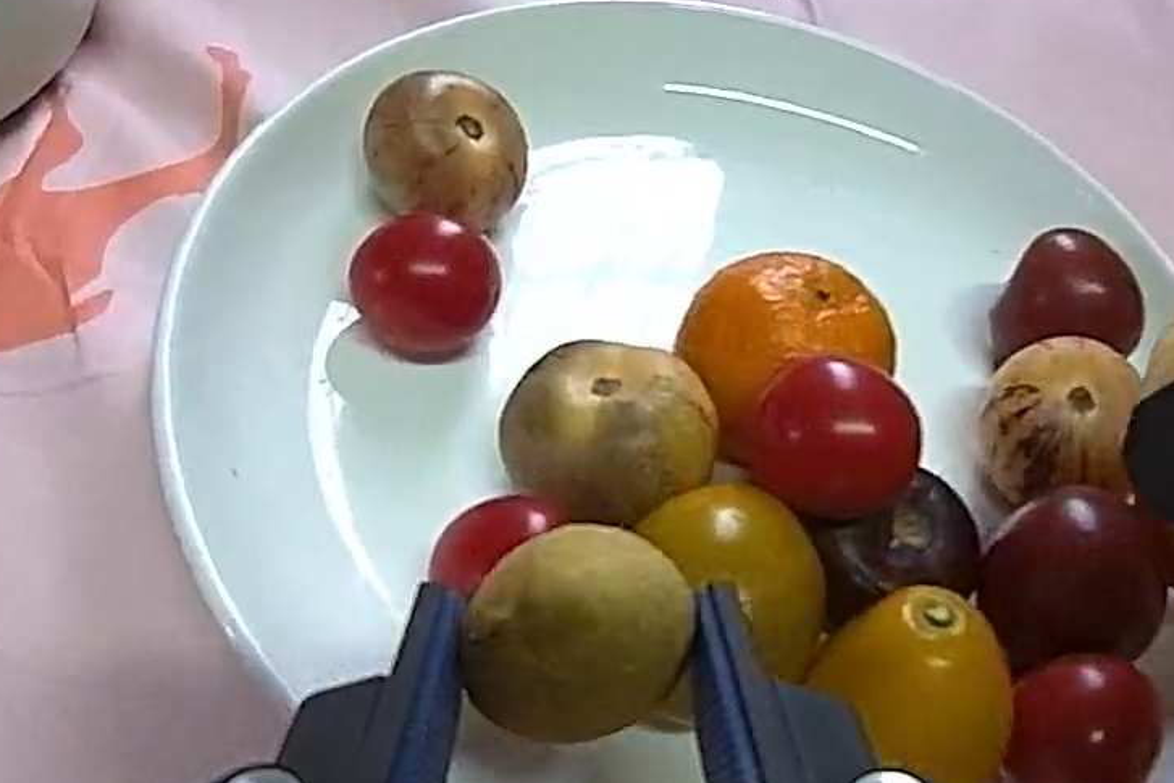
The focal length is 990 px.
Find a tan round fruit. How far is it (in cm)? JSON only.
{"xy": [585, 625], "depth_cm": 10.9}
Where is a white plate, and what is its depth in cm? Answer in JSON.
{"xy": [693, 136], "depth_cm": 27.6}
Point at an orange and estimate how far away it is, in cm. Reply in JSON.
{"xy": [764, 312], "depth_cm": 19.2}
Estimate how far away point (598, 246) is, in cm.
25.0
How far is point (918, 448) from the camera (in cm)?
16.8
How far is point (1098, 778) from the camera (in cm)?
14.1
